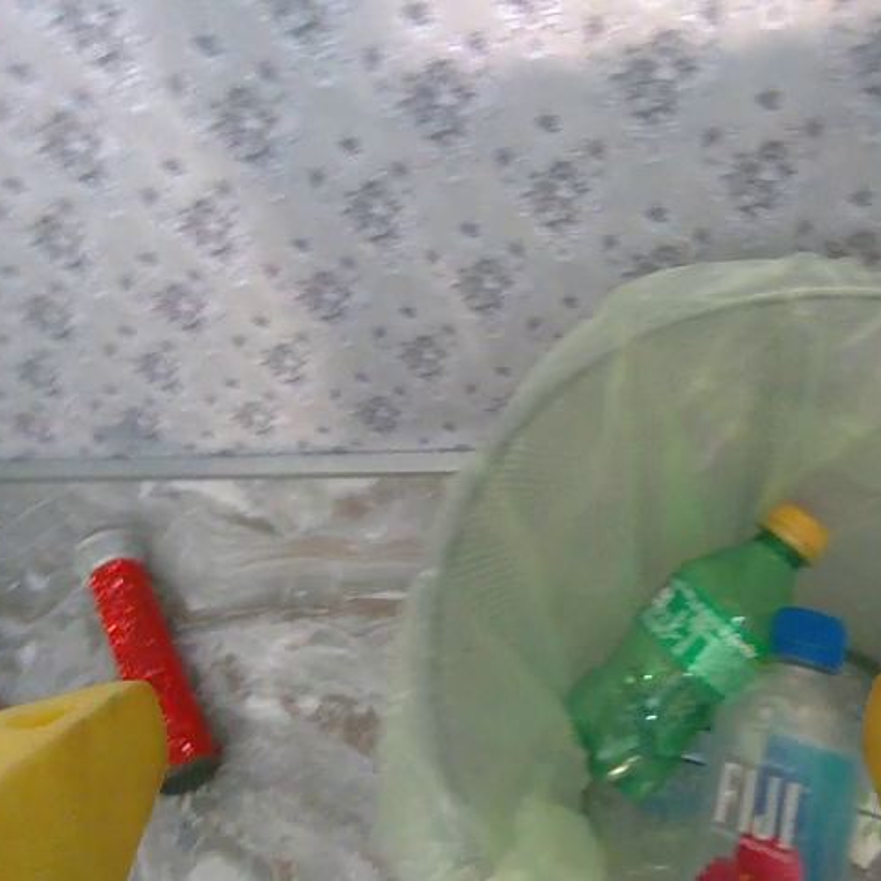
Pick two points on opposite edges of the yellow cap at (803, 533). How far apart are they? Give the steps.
True size ≈ 3.0 cm
Endpoints: (773, 510), (823, 549)
Apparent size = √((823 - 773)² + (549 - 510)²) = 63 px
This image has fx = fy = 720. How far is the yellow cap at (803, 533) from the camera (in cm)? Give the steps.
Depth = focal length · true size / apparent size = 720 · 3.0 / 63 = 34.3 cm
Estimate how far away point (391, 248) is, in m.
0.47
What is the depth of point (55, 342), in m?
0.57
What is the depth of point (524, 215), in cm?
44.2
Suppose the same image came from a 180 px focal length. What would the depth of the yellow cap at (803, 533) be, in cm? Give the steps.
Depth = focal length · true size / apparent size = 180 · 3.0 / 63 = 8.6 cm
